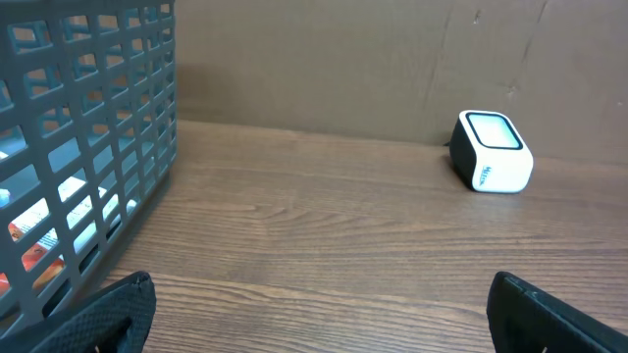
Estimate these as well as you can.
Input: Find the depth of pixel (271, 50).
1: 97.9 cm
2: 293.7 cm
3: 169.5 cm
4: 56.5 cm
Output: 4
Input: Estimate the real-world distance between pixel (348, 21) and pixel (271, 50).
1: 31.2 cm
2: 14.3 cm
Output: 2
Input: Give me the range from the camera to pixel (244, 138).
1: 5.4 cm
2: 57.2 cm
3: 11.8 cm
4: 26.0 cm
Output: 2
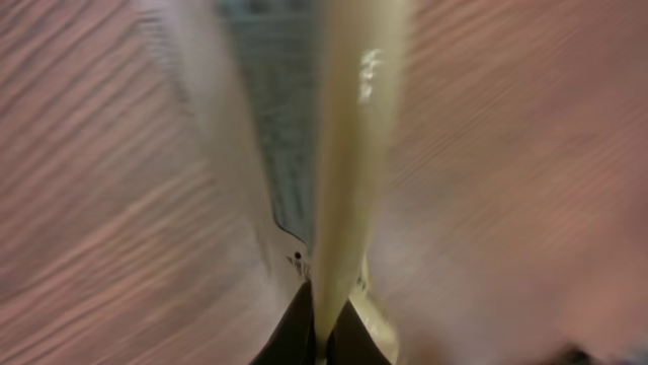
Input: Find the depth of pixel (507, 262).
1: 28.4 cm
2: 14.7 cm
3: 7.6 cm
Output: 1
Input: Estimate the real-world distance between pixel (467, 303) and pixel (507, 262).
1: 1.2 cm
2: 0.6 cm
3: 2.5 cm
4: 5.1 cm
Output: 4
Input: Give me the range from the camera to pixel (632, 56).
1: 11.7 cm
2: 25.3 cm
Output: 2
